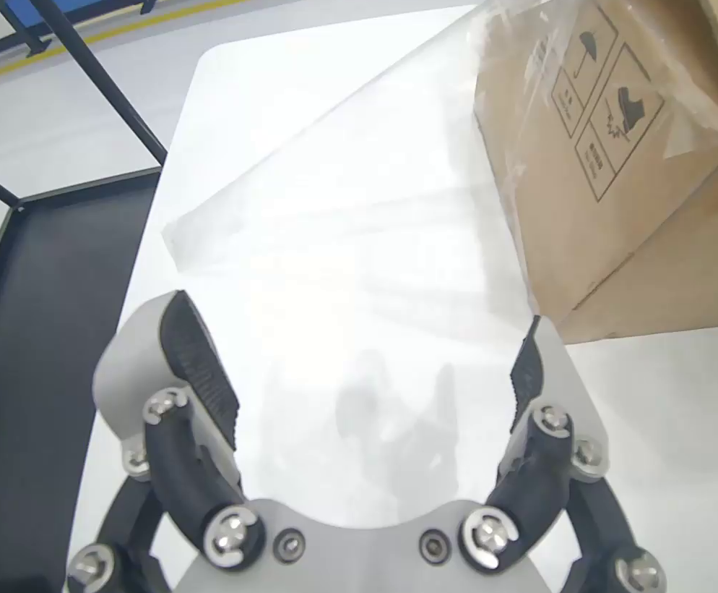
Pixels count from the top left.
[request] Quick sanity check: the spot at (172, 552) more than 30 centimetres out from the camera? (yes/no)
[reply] No
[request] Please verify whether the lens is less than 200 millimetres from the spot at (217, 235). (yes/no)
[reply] No
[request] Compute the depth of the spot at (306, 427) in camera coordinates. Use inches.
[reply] 8.5 inches
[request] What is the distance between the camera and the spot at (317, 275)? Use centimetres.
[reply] 26.6 centimetres
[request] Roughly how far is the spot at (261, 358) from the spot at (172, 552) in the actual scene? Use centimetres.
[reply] 12.3 centimetres
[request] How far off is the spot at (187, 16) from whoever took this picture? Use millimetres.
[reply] 1725 millimetres
